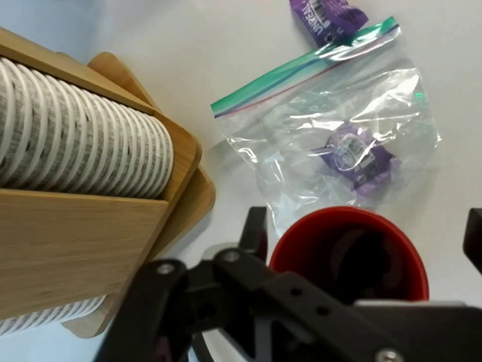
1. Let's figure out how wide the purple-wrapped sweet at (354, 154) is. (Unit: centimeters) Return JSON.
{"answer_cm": 4}
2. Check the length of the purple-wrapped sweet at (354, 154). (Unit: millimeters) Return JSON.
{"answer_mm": 59}
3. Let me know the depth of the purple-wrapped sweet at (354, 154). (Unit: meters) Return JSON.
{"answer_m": 0.30}
